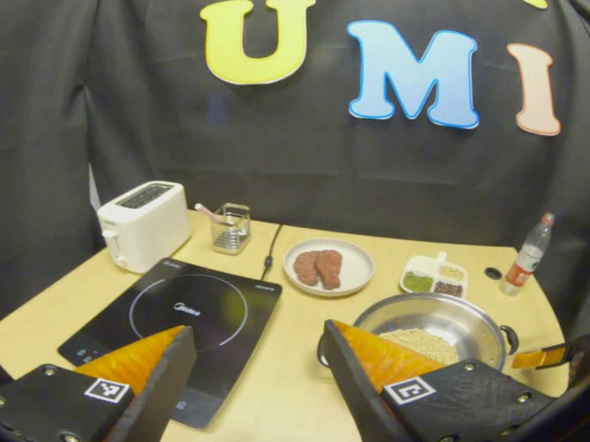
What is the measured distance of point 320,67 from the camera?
2.104ft

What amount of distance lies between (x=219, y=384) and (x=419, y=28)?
0.985 metres

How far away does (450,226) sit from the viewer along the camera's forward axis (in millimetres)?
783

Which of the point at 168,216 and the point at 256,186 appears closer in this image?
the point at 168,216

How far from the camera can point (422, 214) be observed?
0.788m

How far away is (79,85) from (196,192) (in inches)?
27.87

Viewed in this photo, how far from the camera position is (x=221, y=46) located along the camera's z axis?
635mm

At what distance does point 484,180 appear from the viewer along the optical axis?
699mm

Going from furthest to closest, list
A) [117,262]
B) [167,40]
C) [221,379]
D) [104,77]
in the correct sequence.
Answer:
[104,77] → [167,40] → [117,262] → [221,379]

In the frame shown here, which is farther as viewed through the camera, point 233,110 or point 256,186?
point 256,186

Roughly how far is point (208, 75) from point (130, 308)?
2.430 feet

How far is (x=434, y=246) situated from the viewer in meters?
0.769

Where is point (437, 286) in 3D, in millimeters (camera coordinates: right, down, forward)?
(339, 181, 577)

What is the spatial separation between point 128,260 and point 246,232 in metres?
0.321

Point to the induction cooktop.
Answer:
(178, 321)

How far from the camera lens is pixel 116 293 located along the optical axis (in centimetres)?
50.6

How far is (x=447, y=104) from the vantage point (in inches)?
24.64

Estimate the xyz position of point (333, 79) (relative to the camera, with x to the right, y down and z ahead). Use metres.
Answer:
(0.118, -0.428, 0.654)
